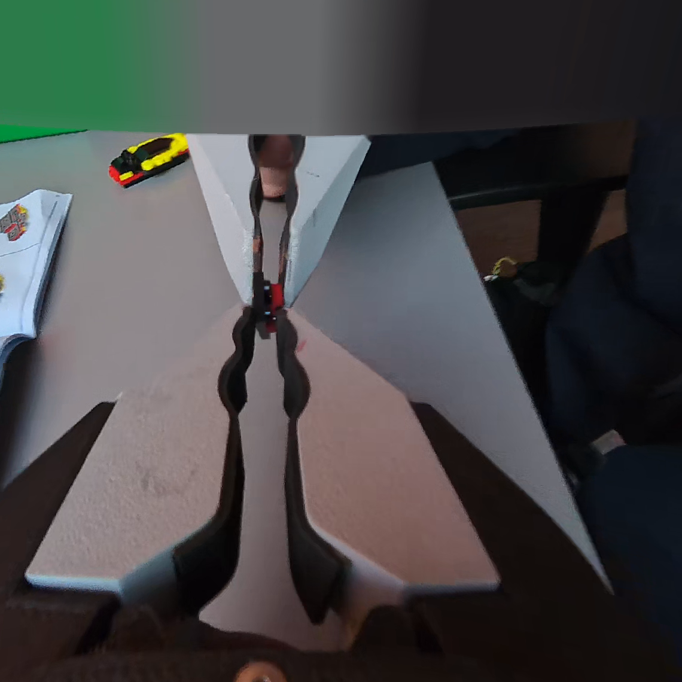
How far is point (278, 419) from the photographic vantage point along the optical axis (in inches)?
8.07

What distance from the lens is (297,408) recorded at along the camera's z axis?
0.343 feet

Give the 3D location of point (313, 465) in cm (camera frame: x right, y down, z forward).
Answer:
(-0.6, 2.1, 8.1)

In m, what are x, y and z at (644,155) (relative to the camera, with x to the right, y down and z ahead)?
(0.132, -0.083, 0.247)

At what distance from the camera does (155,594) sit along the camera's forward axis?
0.061m

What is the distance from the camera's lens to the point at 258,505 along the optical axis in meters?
0.180

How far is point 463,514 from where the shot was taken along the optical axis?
7.6 cm

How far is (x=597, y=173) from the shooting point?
1.308 ft

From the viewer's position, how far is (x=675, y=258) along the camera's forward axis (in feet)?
0.770

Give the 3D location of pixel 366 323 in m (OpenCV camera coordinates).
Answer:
(0.009, -0.008, 0.242)

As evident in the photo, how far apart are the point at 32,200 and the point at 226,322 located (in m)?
0.270

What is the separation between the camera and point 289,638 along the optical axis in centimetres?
15.3

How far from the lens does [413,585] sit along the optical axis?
0.065 meters

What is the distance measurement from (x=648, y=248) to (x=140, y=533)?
256mm
